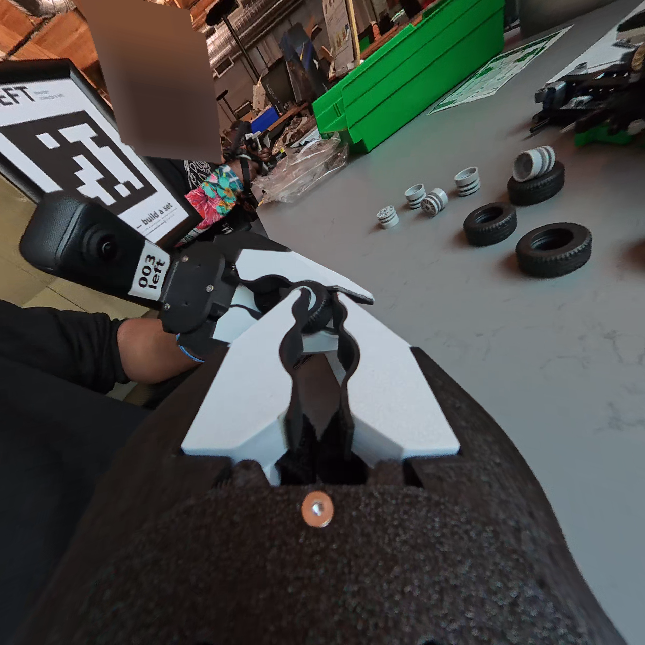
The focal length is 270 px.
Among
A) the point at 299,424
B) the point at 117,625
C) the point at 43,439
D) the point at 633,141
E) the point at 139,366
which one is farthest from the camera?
the point at 139,366

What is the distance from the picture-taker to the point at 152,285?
199mm

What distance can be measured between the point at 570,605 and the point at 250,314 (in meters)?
0.17

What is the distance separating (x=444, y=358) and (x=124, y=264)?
0.653 ft

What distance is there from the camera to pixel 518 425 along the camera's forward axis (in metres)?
0.11

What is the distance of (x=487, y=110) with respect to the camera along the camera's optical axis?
12.60 inches

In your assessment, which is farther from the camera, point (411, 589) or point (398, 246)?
point (398, 246)

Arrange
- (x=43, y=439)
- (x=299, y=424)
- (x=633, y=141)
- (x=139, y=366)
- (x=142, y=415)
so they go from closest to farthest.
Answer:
(x=299, y=424) < (x=633, y=141) < (x=43, y=439) < (x=142, y=415) < (x=139, y=366)

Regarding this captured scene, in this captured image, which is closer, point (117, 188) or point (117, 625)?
point (117, 625)

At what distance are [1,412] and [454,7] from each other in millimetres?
701

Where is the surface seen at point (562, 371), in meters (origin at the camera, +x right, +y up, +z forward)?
(0.099, -0.020, 0.112)

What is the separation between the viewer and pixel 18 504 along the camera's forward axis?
0.17 m

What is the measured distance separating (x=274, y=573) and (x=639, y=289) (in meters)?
0.17

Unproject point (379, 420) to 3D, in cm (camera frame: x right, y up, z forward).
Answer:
(1.5, -2.5, 7.0)

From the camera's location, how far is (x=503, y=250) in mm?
171

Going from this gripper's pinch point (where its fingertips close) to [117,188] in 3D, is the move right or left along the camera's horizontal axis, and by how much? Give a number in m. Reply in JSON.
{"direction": "left", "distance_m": 0.360}

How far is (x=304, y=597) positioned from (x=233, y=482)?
0.088 feet

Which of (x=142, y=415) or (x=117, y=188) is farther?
(x=117, y=188)

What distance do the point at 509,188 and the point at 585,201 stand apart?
0.04 m

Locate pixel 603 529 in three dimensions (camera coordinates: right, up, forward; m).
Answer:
(0.084, -0.062, 0.081)

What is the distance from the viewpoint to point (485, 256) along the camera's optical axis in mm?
175

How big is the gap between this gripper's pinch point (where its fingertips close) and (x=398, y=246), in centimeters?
12.1

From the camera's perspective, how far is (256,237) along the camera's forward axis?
19.5 cm

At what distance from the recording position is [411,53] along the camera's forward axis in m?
0.41

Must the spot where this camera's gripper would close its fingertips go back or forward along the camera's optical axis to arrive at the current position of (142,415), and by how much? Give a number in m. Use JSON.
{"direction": "forward", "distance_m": 0.128}

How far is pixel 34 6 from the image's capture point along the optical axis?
2454 mm

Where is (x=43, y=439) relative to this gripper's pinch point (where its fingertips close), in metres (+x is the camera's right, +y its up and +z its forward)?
(-0.209, -0.103, 0.051)
